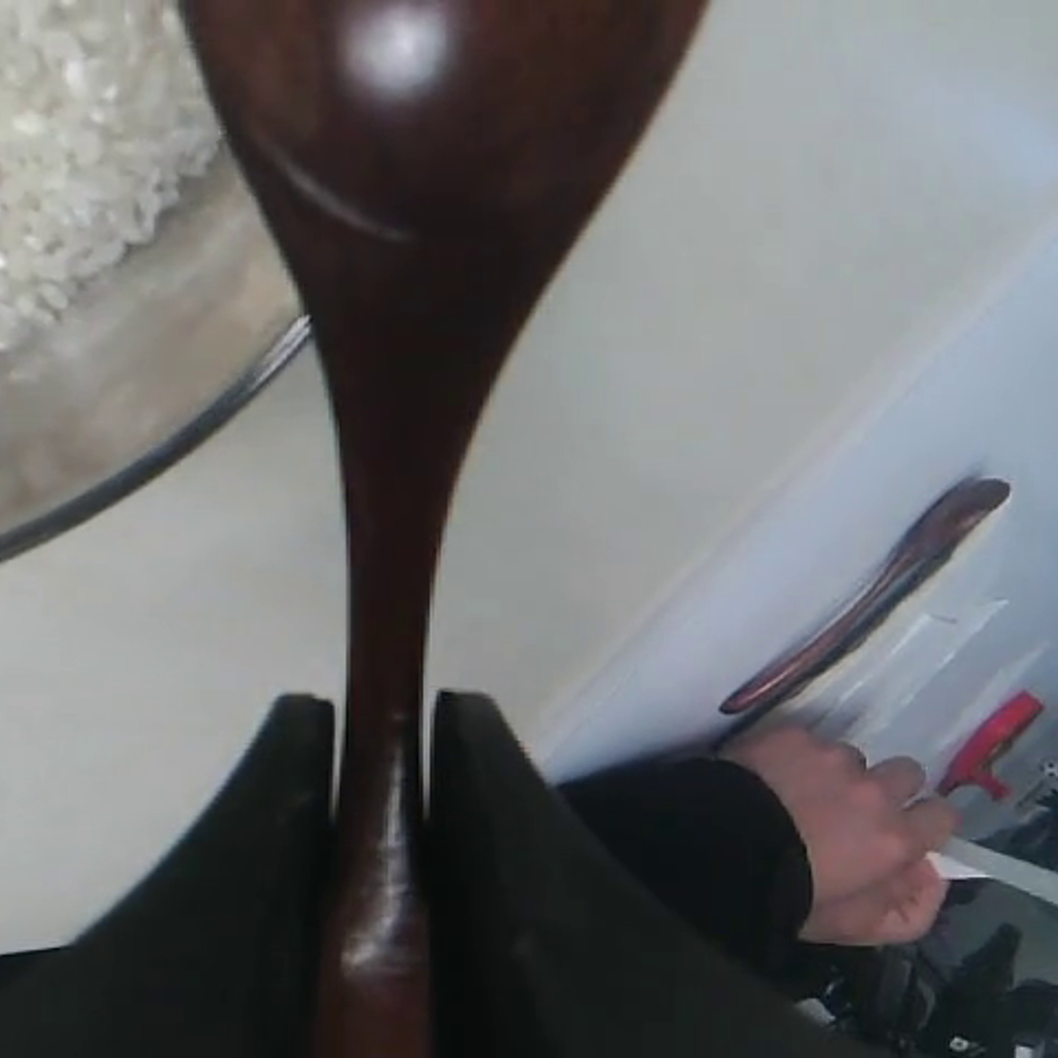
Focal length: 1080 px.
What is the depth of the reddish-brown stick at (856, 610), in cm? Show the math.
Actual size ≈ 17.1 cm
Edge pixels: (748, 715), (995, 479)
Size in the image = sqrt((995 - 748)^2 + (715 - 479)^2) = 342 px
Distance = focal length * actual size / size in the image = 1080 * 17.1 / 342 = 54.0 cm
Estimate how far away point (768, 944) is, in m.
0.474
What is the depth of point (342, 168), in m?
0.076
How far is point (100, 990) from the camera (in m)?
0.065
